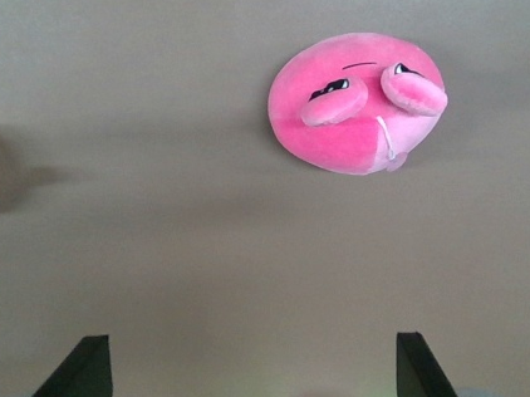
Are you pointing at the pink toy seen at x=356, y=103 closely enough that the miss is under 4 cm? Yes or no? No
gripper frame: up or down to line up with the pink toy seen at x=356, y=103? Up
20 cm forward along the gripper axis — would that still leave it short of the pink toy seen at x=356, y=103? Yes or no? Yes
